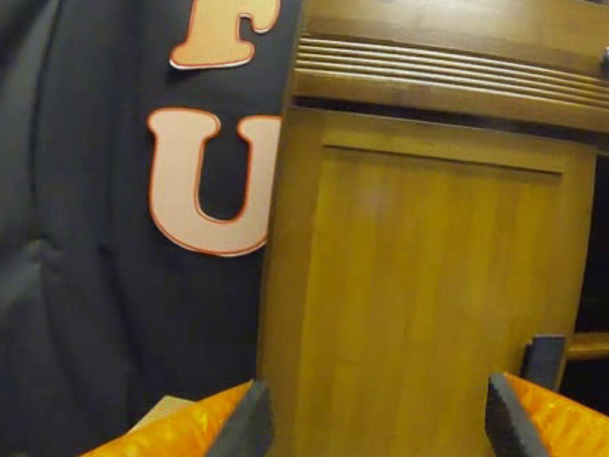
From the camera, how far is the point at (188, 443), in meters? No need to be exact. ~0.11 m.
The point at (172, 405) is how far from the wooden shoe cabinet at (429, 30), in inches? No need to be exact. ~34 in.
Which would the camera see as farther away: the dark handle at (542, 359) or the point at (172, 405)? The point at (172, 405).
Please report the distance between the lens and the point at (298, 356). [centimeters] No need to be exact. ~38 cm.
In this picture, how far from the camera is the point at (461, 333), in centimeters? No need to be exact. ~36 cm.
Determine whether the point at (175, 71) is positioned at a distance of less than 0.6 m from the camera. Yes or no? No.
